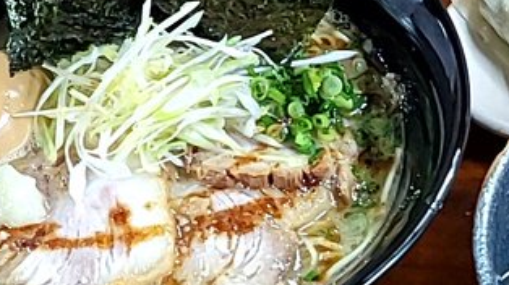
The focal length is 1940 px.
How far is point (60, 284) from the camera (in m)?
0.662
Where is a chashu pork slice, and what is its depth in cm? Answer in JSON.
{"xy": [245, 243], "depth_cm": 67.6}
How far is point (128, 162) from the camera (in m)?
0.693
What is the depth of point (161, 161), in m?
0.698
